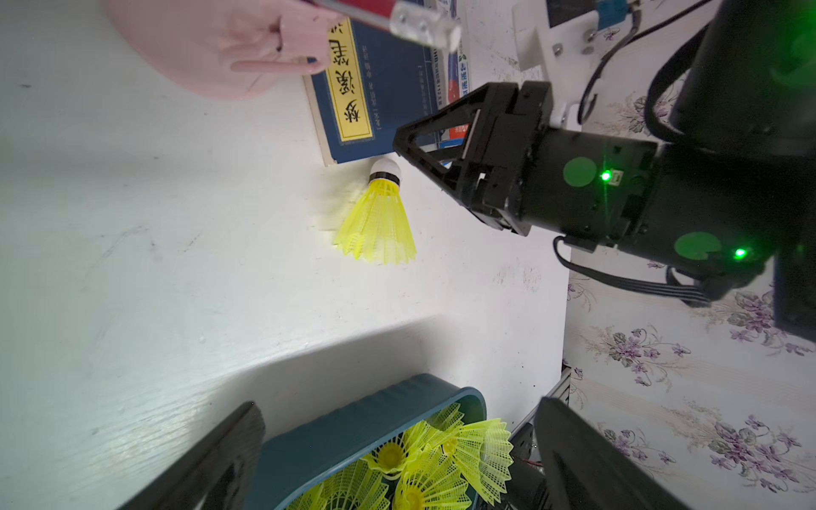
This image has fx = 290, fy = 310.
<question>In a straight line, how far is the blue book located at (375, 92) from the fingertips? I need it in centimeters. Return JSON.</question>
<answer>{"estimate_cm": 21.4}</answer>
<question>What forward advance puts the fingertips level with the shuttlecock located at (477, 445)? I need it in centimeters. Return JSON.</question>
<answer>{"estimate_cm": 10.0}</answer>
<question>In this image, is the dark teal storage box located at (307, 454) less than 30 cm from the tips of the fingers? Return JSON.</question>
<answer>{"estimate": true}</answer>
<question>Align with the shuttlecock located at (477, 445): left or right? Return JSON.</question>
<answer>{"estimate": "right"}</answer>
